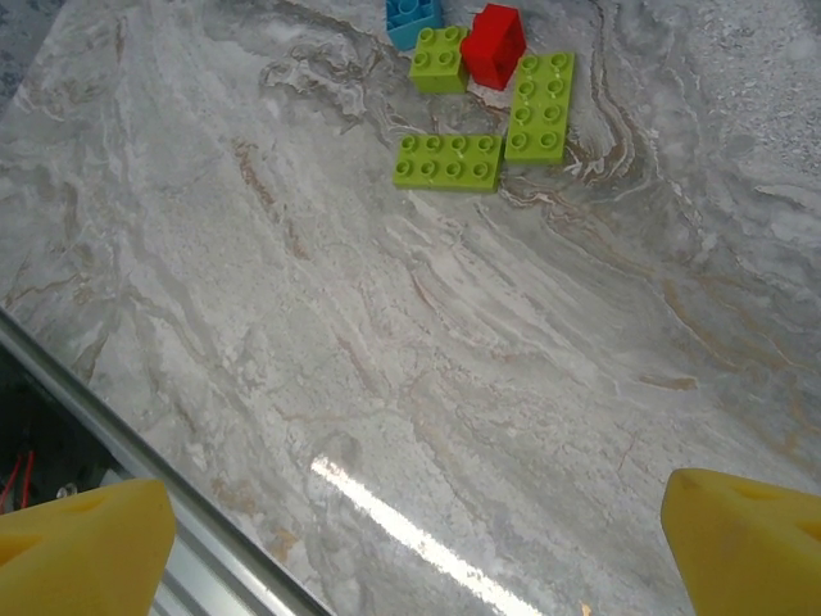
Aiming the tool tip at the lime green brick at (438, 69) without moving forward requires 0.015 m to the right and 0.074 m up.
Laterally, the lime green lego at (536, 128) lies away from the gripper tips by 0.069 m to the right.
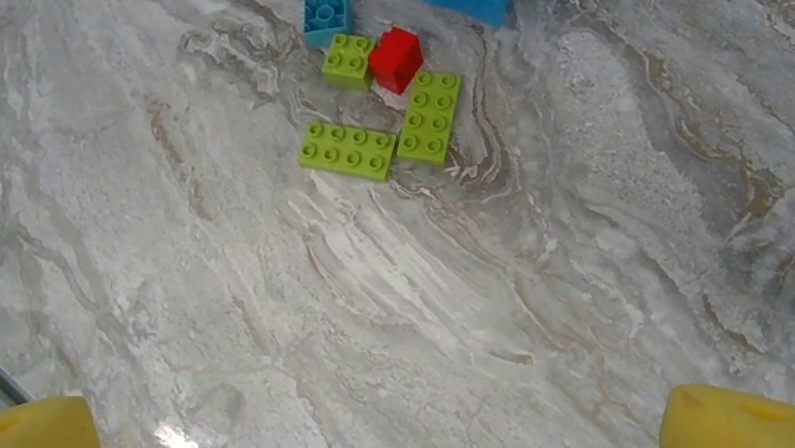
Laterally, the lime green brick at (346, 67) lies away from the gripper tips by 0.018 m to the left.
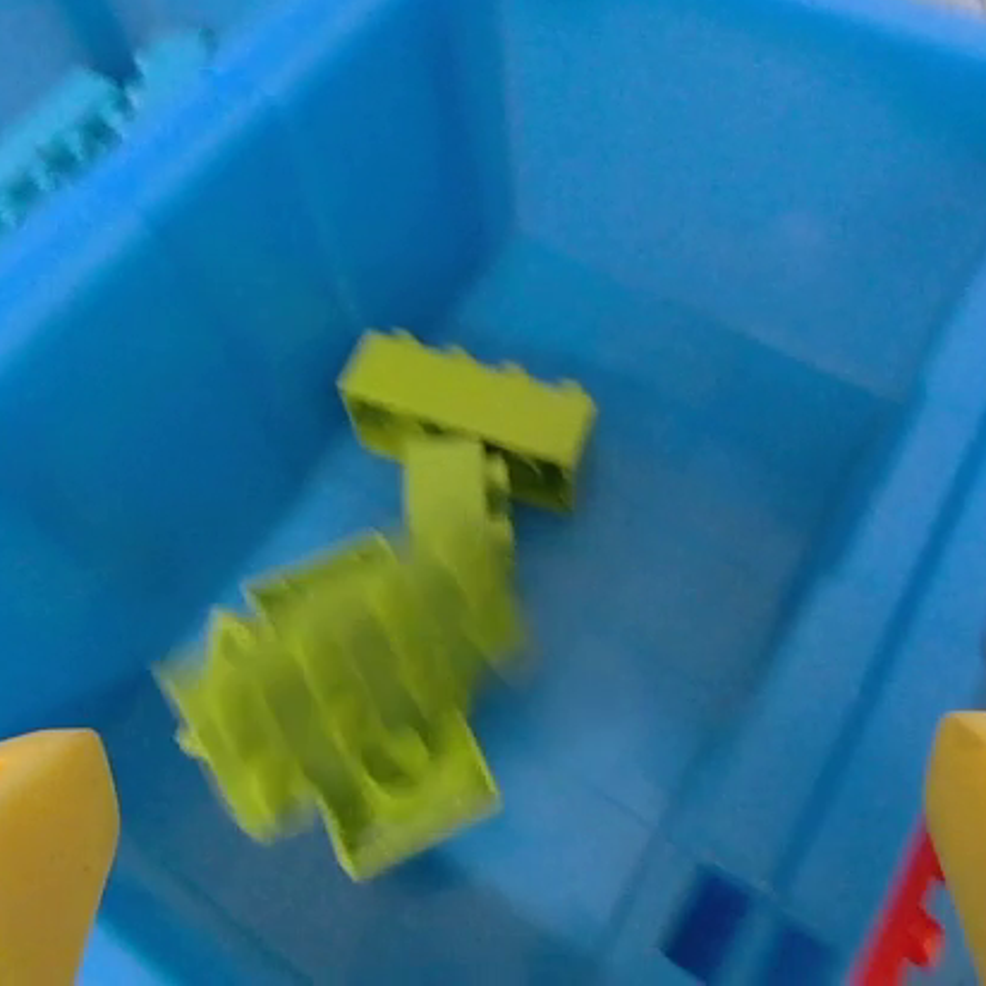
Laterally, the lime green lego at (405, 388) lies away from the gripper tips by 0.027 m to the left.
